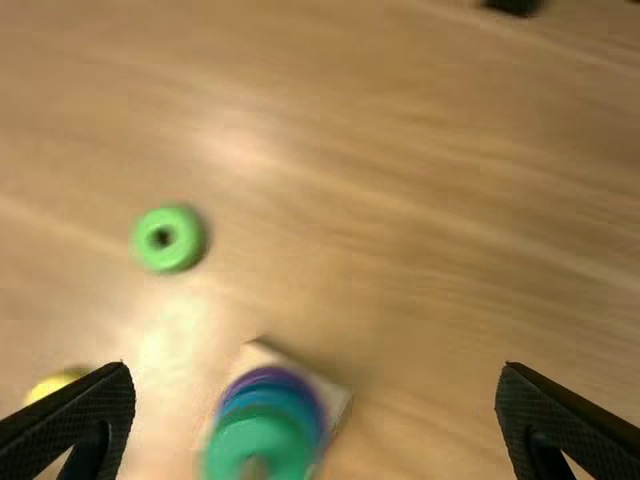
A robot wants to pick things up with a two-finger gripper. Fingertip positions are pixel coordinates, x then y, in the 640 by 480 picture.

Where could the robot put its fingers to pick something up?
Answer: [[157, 284], [188, 198]]

